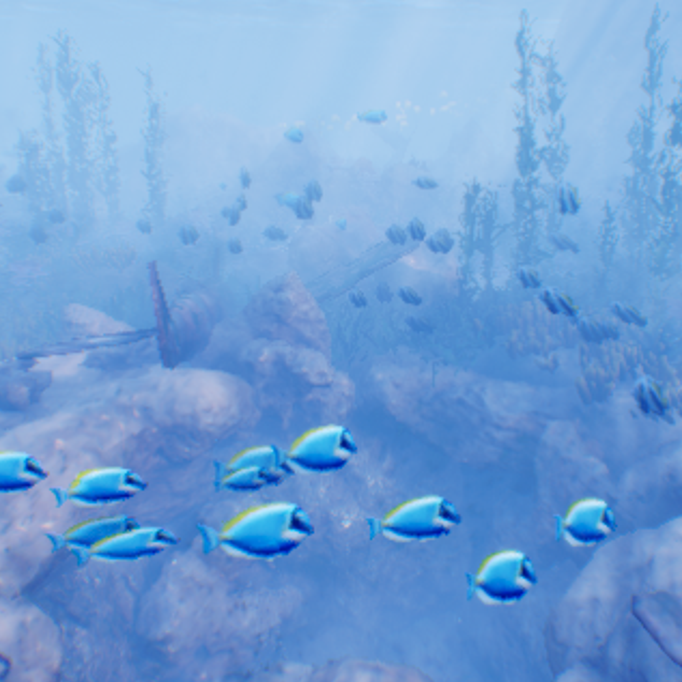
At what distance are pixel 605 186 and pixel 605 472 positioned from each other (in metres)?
26.7

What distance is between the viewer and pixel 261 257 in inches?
992

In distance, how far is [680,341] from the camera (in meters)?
14.9

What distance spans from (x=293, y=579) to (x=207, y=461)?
3368mm

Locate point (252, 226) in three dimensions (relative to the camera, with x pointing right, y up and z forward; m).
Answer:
(-4.10, 5.49, 32.01)

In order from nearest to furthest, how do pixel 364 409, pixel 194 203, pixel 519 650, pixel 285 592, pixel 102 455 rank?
pixel 102 455, pixel 519 650, pixel 285 592, pixel 364 409, pixel 194 203

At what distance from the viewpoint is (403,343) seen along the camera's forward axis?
17.7m

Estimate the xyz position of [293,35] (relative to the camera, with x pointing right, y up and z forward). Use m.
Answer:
(-5.00, 32.67, 70.19)

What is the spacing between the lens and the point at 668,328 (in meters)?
16.2

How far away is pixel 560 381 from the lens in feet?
50.0

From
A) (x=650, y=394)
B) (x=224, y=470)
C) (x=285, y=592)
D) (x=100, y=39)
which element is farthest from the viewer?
(x=100, y=39)

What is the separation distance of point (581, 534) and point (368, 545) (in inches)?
406

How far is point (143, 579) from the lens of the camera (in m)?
13.6

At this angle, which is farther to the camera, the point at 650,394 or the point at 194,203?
the point at 194,203

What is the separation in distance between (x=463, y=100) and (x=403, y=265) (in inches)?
2272

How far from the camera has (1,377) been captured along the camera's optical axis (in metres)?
13.2

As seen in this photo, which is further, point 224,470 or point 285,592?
point 285,592

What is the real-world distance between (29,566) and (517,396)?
375 inches

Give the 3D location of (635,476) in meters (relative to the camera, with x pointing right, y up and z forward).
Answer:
(5.31, -2.36, 12.52)

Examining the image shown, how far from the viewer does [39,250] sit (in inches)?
921

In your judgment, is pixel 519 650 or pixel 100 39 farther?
pixel 100 39

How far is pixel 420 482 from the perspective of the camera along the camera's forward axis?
626 inches

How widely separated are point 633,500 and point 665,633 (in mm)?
5229
